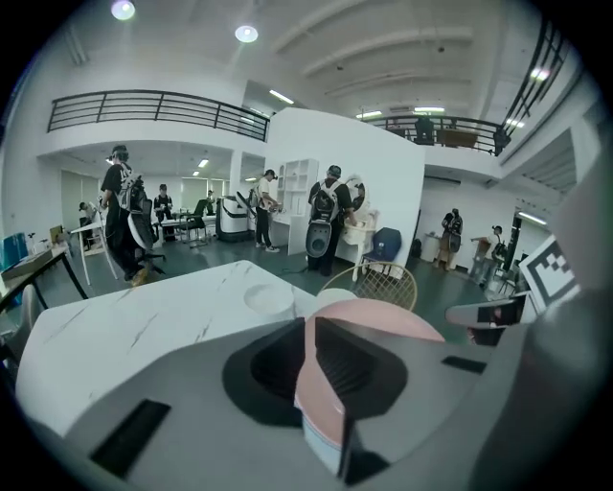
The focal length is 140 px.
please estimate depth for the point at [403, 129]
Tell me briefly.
256 cm, roughly.
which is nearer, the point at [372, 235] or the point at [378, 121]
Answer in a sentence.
That's the point at [372, 235].
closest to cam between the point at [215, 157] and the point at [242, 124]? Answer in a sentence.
The point at [242, 124] is nearer the lens.
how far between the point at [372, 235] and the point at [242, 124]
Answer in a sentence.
It comes to 435 cm.
